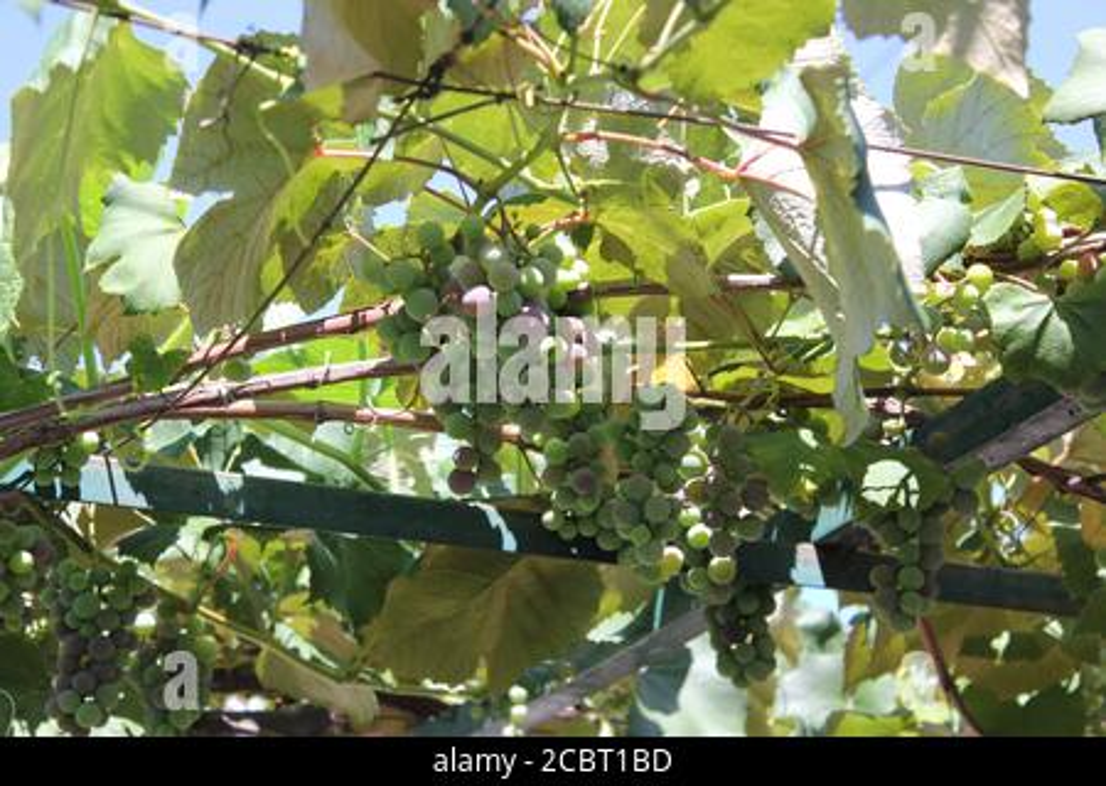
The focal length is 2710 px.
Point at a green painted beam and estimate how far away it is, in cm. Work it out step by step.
Position in the image: (502, 534)
Endpoints: (52, 497), (1070, 600)
Span in the image = sqrt((1070 - 52)**2 + (600 - 497)**2) = 1023 px
Real span ~ 65.9 cm
Depth = focal length * real span / span in the image = 2710 * 65.9 / 1023 = 174.6 cm
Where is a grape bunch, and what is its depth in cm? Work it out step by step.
Position in the image: (470, 298)
Endpoints: (463, 494), (478, 217)
Span in the image = sqrt((478 - 463)**2 + (494 - 217)**2) = 277 px
Real span ~ 14.9 cm
Depth = focal length * real span / span in the image = 2710 * 14.9 / 277 = 145.8 cm
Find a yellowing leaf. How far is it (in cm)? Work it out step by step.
Position in the image: (318, 688)
Endpoints: (256, 661), (374, 713)
Span in the image = sqrt((374 - 256)**2 + (713 - 661)**2) = 129 px
Real span ~ 10.0 cm
Depth = focal length * real span / span in the image = 2710 * 10.0 / 129 = 210.1 cm
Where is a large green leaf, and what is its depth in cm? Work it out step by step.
Position in the image: (839, 210)
Endpoints: (809, 47), (863, 426)
Span in the image = sqrt((863 - 809)**2 + (426 - 47)**2) = 383 px
Real span ~ 19.3 cm
Depth = focal length * real span / span in the image = 2710 * 19.3 / 383 = 136.6 cm
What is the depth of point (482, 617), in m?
1.897
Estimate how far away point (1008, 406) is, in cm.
166.9
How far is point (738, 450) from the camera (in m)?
1.646
